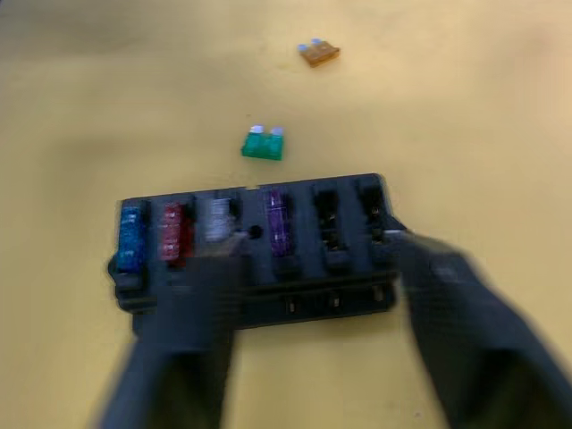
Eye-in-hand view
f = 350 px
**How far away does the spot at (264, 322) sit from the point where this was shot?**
12 centimeters

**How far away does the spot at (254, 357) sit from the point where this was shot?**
12 centimeters

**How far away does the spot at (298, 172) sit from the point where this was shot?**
16 centimeters

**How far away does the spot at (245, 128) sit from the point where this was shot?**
17 centimeters

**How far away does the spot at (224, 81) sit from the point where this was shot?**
18 centimeters

